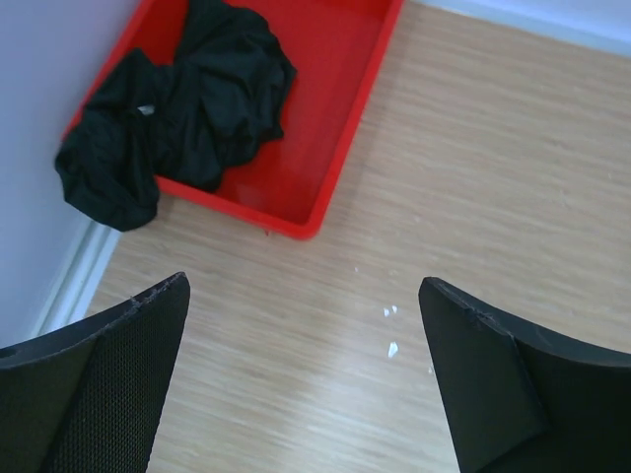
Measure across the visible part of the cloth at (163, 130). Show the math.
Physical span ≈ 30.3 cm
Edge pixels: (76, 207), (273, 35)
Apparent span = √((273 - 76)² + (207 - 35)²) = 262 px
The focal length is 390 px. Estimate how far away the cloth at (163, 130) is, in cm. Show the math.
Depth = focal length · physical span / apparent span = 390 · 30.3 / 262 = 45.1 cm
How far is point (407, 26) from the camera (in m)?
0.542
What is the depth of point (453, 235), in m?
0.463
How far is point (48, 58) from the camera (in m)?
0.386
